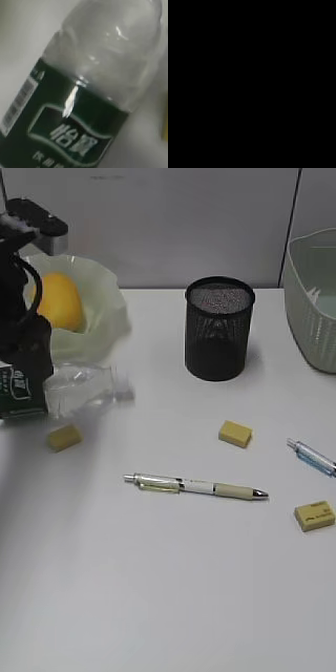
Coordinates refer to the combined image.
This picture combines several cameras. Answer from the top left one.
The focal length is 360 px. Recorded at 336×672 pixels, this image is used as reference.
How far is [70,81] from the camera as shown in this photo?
0.18m

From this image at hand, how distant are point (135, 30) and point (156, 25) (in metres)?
0.01

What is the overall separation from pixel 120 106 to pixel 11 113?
56 mm

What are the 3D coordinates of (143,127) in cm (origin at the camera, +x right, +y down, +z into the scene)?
(3.8, 2.8, 22.9)

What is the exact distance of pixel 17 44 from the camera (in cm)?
23.5

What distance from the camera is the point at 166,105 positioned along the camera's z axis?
0.745 feet

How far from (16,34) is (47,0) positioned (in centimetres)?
2.9

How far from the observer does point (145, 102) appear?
9.00 inches

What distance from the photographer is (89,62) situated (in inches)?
7.02

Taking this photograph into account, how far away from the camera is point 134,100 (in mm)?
198

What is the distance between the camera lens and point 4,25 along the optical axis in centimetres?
23.6

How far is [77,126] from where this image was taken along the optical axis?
178 millimetres

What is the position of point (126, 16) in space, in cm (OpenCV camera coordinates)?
(2.1, -3.3, 17.9)

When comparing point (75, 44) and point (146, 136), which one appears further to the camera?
point (146, 136)

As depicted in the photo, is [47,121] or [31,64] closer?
[47,121]

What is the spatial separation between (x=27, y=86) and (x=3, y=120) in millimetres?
23
